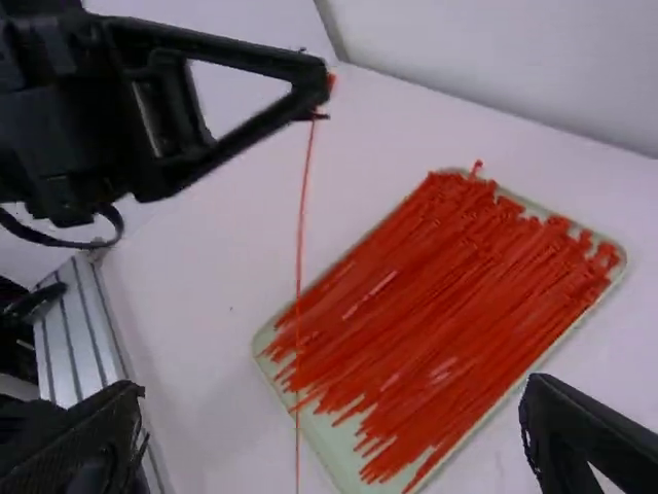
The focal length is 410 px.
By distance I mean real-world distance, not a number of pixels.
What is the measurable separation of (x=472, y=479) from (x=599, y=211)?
12.65 inches

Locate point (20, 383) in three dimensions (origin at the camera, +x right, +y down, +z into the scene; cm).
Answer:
(-81.3, 34.5, 104.6)

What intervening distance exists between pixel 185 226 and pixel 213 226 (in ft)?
0.225

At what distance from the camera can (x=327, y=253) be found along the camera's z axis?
569 mm

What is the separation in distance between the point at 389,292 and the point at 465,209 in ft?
0.472

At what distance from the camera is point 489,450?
14.18 inches

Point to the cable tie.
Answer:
(299,256)

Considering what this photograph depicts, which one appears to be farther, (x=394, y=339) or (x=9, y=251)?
(x=9, y=251)

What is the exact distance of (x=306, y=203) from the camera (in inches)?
25.50

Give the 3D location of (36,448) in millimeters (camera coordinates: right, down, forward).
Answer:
(-47, 31, 64)

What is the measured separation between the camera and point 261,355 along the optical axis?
1.671 ft

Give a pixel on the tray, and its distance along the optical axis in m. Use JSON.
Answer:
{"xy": [268, 341], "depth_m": 0.518}

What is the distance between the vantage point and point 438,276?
470 millimetres

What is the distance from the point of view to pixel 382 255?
1.697 feet

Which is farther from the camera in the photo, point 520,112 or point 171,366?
point 520,112

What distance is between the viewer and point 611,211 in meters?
0.448

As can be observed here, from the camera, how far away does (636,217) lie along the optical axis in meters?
0.432

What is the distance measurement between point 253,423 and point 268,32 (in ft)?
2.268

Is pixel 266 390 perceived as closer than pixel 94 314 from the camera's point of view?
Yes
